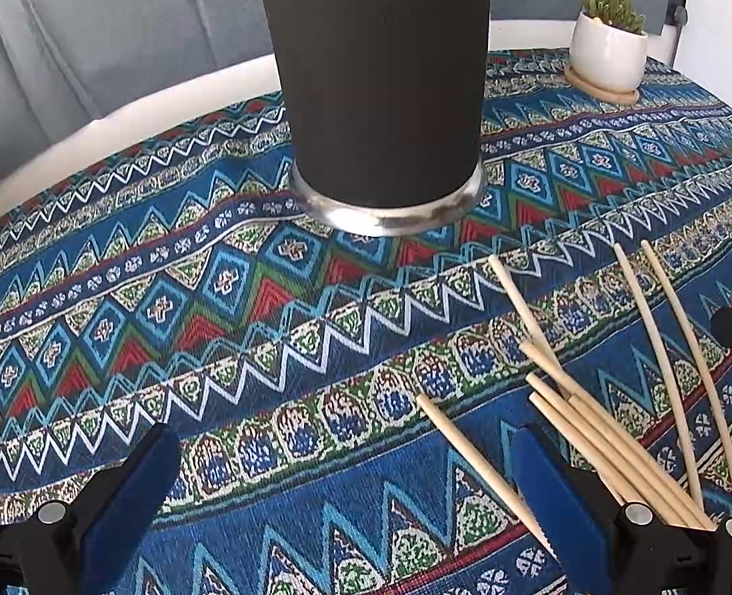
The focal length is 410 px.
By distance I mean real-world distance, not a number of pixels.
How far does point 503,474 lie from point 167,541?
12.6 cm

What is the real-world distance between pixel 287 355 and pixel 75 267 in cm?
16.3

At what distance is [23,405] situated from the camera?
0.15 meters

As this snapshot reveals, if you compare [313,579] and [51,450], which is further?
[51,450]

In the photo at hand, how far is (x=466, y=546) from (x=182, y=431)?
0.381 ft

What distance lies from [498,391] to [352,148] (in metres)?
0.12

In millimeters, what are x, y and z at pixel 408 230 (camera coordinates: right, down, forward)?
(21, -34, 206)

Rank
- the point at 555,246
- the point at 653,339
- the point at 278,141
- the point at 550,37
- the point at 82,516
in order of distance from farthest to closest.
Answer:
the point at 550,37 → the point at 278,141 → the point at 555,246 → the point at 653,339 → the point at 82,516

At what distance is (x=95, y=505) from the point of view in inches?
2.47

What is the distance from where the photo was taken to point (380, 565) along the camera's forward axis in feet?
0.38

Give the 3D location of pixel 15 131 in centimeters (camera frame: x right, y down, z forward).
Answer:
(-37.8, -18.8, 30.0)

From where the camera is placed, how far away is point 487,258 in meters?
0.19

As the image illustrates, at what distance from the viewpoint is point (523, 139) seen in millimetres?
259

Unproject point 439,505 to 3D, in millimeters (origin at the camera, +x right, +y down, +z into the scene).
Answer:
(26, 71, 127)

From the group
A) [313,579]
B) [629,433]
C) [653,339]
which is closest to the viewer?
[313,579]

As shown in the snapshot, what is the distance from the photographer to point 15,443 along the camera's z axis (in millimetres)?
140

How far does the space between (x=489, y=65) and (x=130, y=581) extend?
462 millimetres

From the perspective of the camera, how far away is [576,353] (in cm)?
15.9

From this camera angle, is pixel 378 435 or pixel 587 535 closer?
pixel 587 535

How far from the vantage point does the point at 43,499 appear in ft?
0.41

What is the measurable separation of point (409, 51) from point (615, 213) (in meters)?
0.15

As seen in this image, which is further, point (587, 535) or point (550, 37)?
point (550, 37)

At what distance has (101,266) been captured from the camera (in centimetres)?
21.0
